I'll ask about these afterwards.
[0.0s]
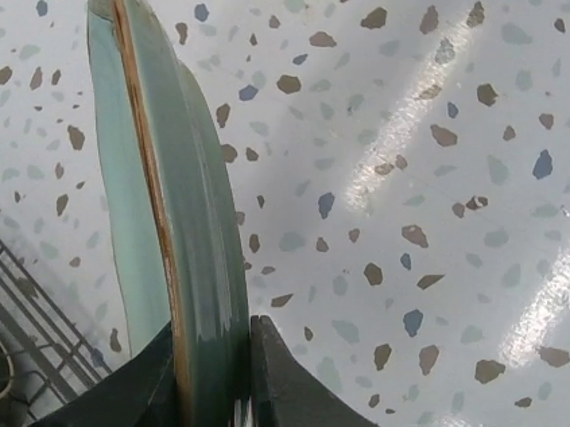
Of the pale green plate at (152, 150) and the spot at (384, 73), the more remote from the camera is the spot at (384, 73).
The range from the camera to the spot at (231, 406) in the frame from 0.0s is 11.8 centimeters.
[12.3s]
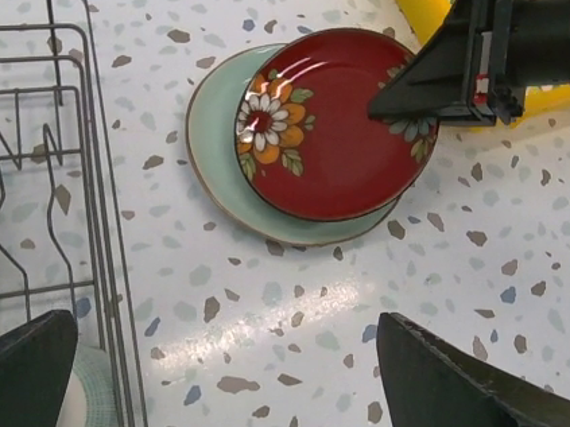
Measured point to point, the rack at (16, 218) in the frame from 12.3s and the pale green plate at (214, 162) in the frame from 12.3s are 16.1 centimeters apart.
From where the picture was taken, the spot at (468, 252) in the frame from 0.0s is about 36.3 centimeters away.
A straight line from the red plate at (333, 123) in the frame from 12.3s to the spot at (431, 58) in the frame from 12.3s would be 8.9 centimeters long.
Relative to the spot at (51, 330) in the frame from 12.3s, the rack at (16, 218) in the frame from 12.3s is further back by 26.8 centimeters.
